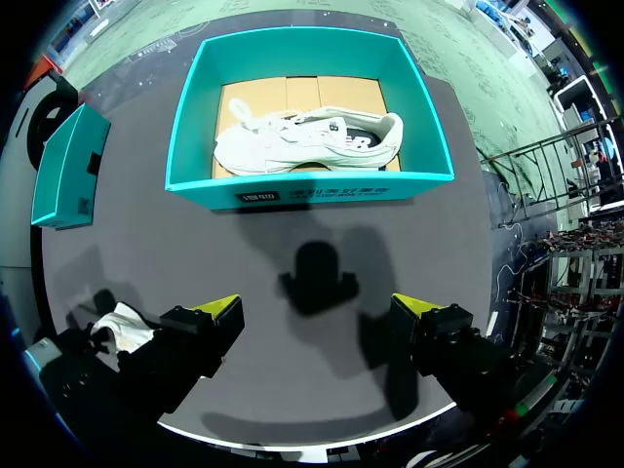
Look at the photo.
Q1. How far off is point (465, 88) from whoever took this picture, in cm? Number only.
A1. 135.7

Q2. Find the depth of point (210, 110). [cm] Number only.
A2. 30.1

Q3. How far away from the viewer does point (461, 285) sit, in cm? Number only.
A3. 36.4

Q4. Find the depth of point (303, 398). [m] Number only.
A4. 0.311

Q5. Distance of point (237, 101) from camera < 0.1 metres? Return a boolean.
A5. False

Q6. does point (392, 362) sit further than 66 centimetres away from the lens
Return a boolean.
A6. False

